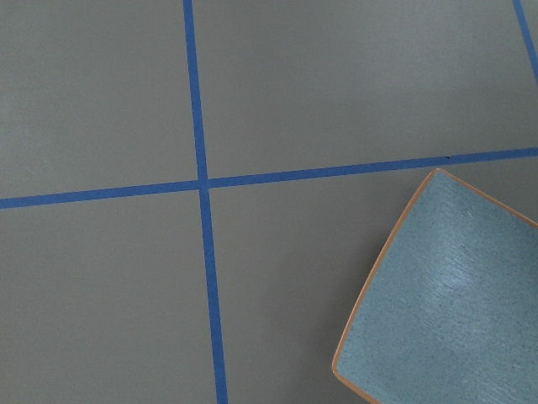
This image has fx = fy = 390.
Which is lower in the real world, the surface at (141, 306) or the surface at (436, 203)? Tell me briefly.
The surface at (141, 306) is lower.
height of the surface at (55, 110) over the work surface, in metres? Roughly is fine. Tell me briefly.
It's 0.00 meters up.
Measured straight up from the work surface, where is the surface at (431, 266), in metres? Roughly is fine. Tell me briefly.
Its height is 0.05 meters.
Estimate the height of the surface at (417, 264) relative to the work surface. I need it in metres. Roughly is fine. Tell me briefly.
Its height is 0.05 meters.
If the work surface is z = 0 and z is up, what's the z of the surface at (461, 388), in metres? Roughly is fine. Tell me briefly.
Its height is 0.05 meters.
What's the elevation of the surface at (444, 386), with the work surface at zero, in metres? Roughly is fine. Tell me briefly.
It's 0.05 meters up.
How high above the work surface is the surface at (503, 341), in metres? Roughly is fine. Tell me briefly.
It's 0.05 meters up.
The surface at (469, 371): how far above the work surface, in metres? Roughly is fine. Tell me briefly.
Its height is 0.05 meters.
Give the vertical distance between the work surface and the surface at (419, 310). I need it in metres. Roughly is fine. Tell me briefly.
Its height is 0.05 meters.
